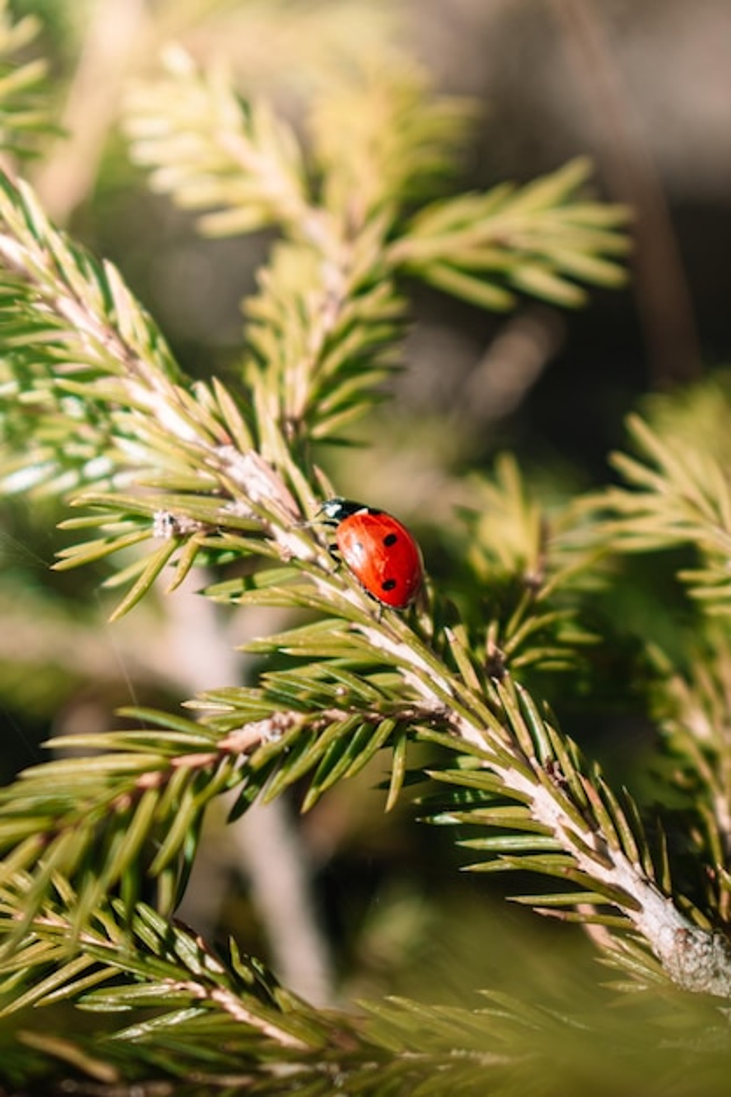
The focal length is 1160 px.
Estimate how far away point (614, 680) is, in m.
0.08
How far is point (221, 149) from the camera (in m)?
0.09
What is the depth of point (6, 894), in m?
0.06
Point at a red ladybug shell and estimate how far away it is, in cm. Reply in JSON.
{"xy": [377, 551], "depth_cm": 6.3}
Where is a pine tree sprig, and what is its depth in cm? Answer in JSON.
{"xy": [518, 242], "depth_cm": 8.9}
